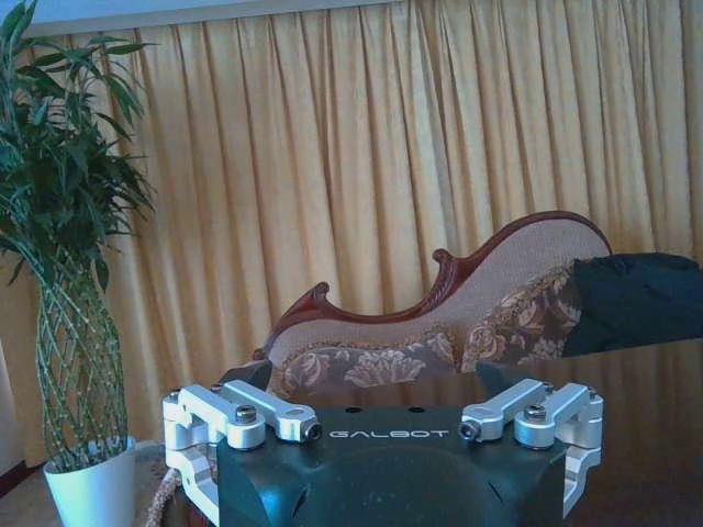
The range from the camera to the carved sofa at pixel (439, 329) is 1800mm.
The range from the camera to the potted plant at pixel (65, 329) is 1732mm.
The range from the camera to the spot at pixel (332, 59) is 2401mm.
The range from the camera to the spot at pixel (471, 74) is 2455mm.
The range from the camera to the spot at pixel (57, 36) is 2284mm.
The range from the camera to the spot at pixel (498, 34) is 2472mm.
